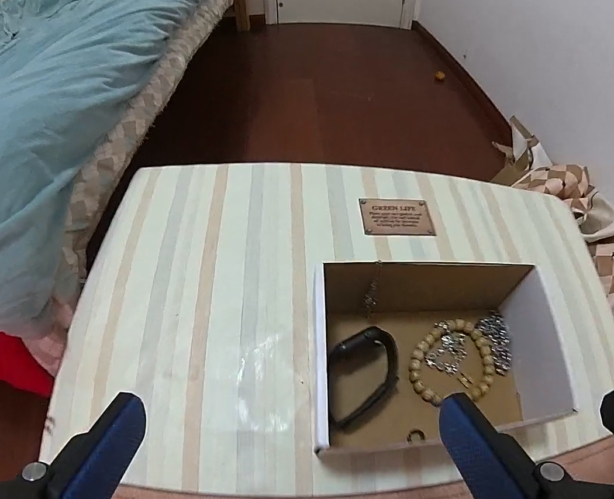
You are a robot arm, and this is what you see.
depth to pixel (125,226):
35 cm
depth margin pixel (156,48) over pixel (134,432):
47 cm
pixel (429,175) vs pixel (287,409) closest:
pixel (287,409)
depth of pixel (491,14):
113 cm
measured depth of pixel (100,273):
31 cm
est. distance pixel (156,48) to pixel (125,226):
42 cm
